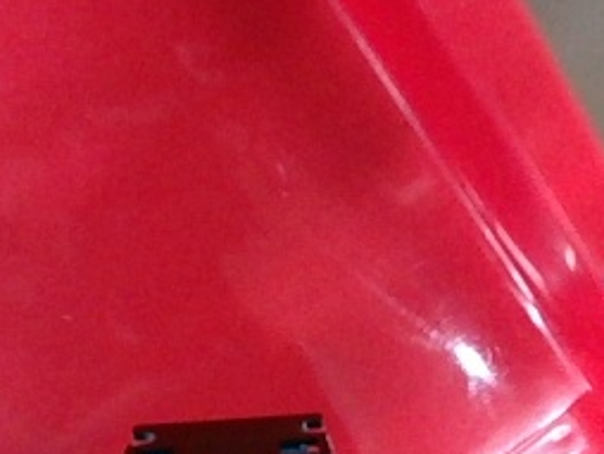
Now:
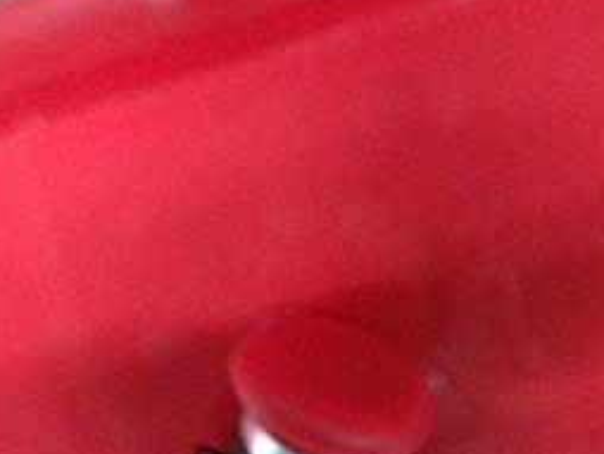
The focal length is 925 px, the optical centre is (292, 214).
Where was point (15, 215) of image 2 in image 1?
out of view
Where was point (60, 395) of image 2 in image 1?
out of view
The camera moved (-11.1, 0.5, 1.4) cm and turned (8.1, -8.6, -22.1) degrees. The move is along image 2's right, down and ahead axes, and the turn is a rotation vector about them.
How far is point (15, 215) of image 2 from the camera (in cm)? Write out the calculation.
Same point in image 1: out of view, so can't triangulate
Estimated depth ~ 18.0 cm
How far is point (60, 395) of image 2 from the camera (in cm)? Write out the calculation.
Same point in image 1: out of view, so can't triangulate
Estimated depth ~ 19.4 cm
